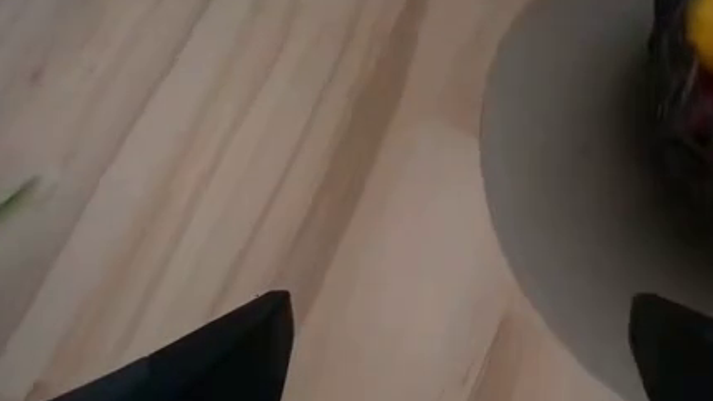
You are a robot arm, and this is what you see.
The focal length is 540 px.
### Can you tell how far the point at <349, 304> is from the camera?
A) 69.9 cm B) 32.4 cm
B

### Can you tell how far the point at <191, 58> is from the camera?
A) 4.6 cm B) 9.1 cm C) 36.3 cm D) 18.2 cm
C

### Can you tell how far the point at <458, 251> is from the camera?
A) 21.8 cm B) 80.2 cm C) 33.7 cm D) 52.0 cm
C

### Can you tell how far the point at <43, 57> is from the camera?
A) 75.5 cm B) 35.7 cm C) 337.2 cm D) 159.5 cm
B

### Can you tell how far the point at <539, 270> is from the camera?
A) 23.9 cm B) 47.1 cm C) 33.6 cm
C

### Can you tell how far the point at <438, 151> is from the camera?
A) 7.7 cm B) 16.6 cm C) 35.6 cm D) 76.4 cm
C

